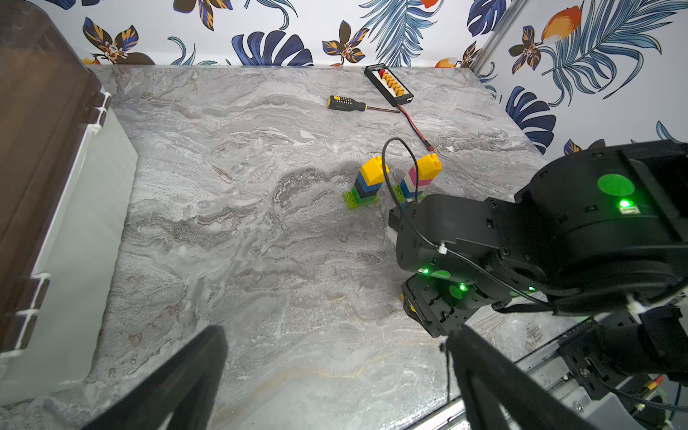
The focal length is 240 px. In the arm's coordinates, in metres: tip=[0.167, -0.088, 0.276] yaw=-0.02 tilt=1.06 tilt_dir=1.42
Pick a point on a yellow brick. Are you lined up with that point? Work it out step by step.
Yellow brick: at (371, 171)
Going straight down, the gripper lands at: (293, 360)
Offset right in the image ≈ 0.095 m
Offset up in the image ≈ 0.247 m
Image right, in the arm's axes = (cos(yaw), sin(yaw)) = (cos(-0.02), sin(-0.02)) = (1.000, -0.020)
Image up, in the arm's axes = (-sin(yaw), cos(yaw)) = (0.020, 1.000)
Move = offset right × image right + offset up × image up = 0.095 × (1.000, -0.020) + 0.247 × (0.020, 1.000) = (0.100, 0.245) m
Goal = tip + move = (0.167, -0.088) + (0.100, 0.245) = (0.267, 0.157) m
Distance to move = √(0.100² + 0.245²) = 0.265 m
Lined up (within 0.02 m)? 0.265 ≥ 0.02, so no
